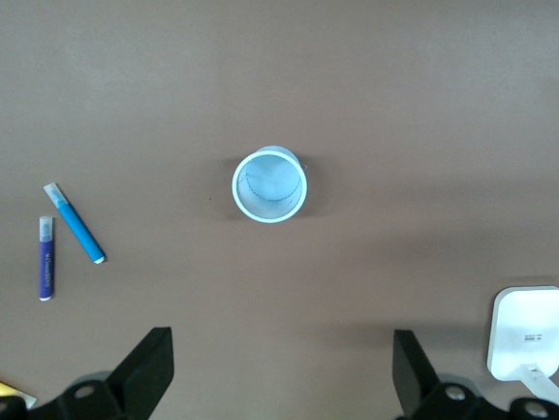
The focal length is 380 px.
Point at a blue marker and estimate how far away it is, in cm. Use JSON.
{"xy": [84, 239], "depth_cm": 55.0}
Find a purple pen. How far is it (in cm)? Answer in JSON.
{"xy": [46, 232], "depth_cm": 54.6}
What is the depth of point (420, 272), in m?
0.596
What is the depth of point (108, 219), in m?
0.554
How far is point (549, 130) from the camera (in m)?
0.553
